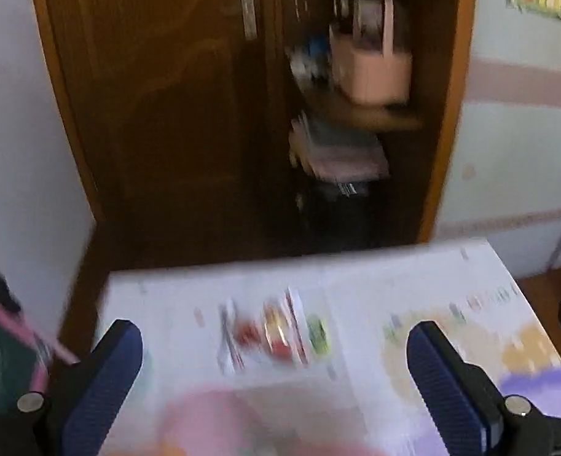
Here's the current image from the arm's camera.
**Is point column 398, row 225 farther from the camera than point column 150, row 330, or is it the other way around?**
Point column 398, row 225

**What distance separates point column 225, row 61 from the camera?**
51.6 inches

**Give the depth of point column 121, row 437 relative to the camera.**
14.8 inches

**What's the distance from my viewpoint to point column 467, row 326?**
19.2 inches

